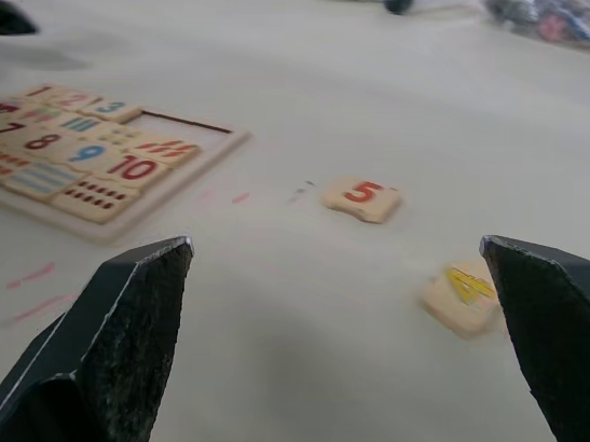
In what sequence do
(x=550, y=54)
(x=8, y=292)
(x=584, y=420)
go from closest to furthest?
(x=584, y=420) → (x=8, y=292) → (x=550, y=54)

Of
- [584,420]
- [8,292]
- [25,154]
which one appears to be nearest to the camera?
[584,420]

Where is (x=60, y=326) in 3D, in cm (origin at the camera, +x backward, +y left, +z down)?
(-6.1, 3.4, 1.5)

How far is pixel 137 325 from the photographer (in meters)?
0.071

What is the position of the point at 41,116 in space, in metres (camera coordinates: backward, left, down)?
(-0.291, 0.176, -0.072)

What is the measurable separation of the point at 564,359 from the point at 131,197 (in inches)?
7.60

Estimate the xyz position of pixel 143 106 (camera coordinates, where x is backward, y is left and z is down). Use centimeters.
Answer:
(-31.0, 11.1, -8.5)

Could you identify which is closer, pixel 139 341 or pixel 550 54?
pixel 139 341

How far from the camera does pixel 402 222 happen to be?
20.3 centimetres

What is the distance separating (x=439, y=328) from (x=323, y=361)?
4.5 centimetres

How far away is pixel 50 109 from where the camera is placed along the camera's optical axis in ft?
0.988

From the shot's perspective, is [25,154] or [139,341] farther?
[25,154]

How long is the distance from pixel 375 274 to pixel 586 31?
43.8 cm

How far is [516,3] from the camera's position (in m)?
0.497

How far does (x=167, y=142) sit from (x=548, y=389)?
234mm

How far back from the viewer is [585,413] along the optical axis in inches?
2.61

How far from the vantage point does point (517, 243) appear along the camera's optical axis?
9.0 centimetres

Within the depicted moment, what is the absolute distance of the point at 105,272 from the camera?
0.072 metres

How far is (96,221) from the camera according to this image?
19.7 centimetres

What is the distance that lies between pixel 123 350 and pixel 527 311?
75 millimetres

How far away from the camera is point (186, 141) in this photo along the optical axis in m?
0.267

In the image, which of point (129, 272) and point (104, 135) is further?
point (104, 135)

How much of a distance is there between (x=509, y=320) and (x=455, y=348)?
0.193 feet
